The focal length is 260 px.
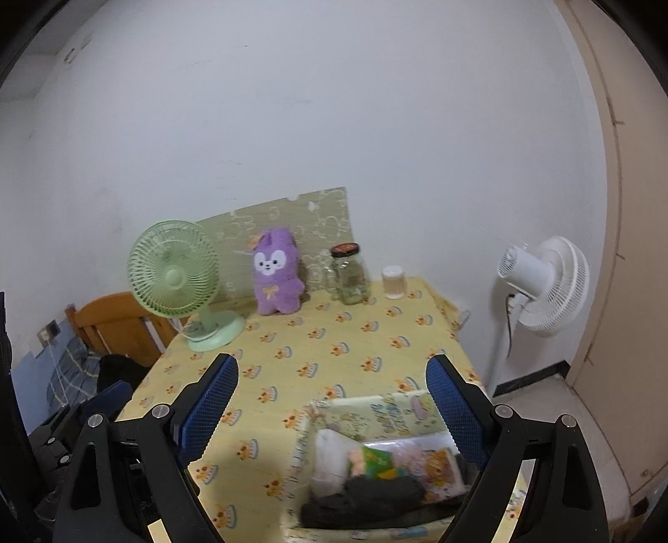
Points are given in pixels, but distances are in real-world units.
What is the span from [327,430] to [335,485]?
0.216 ft

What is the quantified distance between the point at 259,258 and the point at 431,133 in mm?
573

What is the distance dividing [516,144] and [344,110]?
1.731 feet

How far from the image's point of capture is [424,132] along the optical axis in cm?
59.1

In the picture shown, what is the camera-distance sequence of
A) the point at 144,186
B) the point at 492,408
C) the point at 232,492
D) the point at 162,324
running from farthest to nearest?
the point at 162,324 → the point at 144,186 → the point at 232,492 → the point at 492,408

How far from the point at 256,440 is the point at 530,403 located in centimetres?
125.1

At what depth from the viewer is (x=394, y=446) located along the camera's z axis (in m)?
0.26

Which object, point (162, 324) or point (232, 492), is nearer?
point (232, 492)

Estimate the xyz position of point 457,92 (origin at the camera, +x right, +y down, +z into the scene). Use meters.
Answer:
(0.346, -0.508, 0.538)

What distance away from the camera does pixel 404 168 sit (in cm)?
63.0

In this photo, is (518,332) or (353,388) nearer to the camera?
(353,388)

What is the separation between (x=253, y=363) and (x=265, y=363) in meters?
0.03

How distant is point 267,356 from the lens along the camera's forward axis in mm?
505

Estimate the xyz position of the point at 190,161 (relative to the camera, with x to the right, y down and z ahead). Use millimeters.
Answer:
(-416, -328, 621)

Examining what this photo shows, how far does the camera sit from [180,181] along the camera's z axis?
25.30 inches

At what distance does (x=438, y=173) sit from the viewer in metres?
0.63

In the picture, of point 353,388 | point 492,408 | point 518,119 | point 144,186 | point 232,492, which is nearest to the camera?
point 492,408

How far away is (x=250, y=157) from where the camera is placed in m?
0.62

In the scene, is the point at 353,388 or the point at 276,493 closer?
the point at 276,493

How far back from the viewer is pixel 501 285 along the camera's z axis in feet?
2.42

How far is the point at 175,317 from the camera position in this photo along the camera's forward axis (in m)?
0.49

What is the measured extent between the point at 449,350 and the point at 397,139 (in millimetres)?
524

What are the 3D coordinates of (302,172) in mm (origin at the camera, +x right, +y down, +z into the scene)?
(-81, -261, 641)
